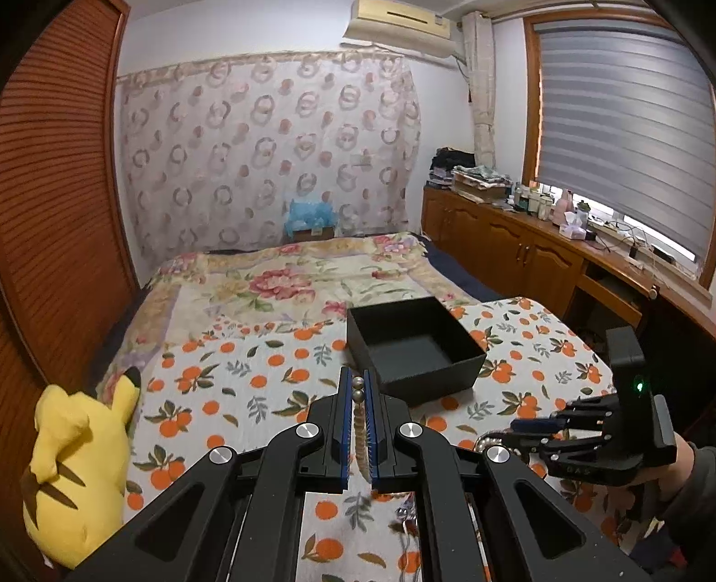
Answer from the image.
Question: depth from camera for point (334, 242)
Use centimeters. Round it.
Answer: Estimated at 148 centimeters.

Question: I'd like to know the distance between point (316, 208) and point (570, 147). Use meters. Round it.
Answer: About 1.92 meters, straight-line.

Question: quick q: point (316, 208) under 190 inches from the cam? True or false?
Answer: True

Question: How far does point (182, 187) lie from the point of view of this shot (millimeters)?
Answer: I'd estimate 1644 millimeters.

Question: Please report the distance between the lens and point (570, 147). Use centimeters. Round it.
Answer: Approximately 128 centimeters.

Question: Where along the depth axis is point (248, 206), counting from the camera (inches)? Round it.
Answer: The depth is 75 inches.

